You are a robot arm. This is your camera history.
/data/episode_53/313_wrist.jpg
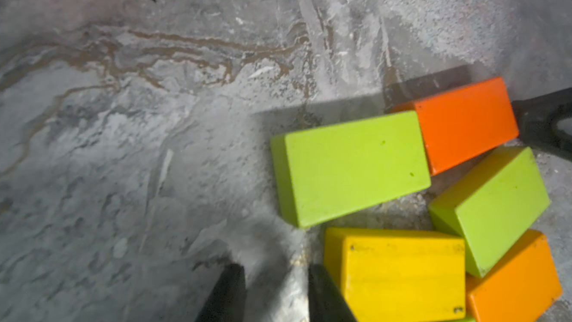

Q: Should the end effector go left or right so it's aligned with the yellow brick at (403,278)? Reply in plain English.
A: Right, judging by the image.
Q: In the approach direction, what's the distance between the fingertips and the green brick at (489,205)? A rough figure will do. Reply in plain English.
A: Roughly 3 cm.
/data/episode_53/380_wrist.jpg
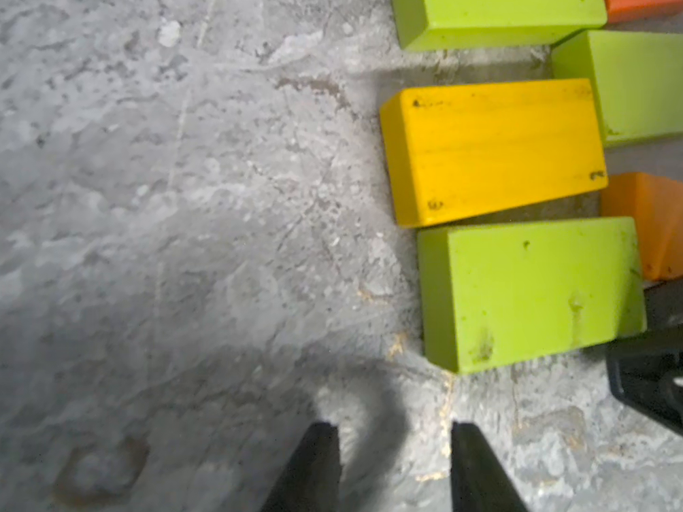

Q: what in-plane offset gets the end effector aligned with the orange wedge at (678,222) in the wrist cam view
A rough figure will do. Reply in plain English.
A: You'd go 8 cm right and 2 cm up.
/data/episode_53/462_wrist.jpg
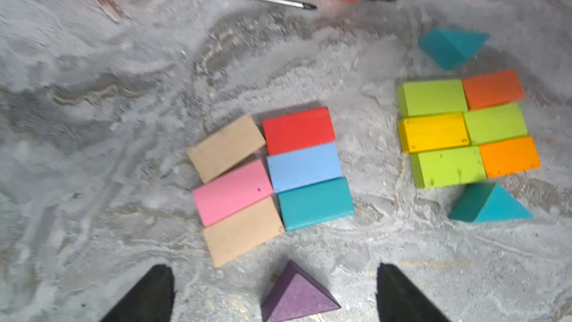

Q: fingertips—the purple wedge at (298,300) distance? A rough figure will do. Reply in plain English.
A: 14 cm away.
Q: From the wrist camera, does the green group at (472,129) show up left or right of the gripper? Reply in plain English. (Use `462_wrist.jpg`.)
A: Right, judging by the image.
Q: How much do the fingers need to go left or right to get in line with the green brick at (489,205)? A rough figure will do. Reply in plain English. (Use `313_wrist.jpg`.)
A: Estimate: 9 cm right.
